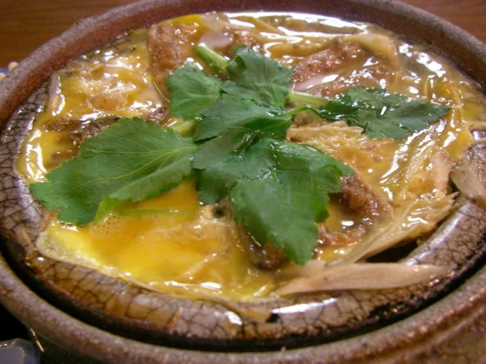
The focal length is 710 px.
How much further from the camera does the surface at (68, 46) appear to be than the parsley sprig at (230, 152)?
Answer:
approx. 0.050 meters
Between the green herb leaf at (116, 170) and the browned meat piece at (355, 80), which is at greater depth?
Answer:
the browned meat piece
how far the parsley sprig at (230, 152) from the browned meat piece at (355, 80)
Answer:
approx. 0.059 meters
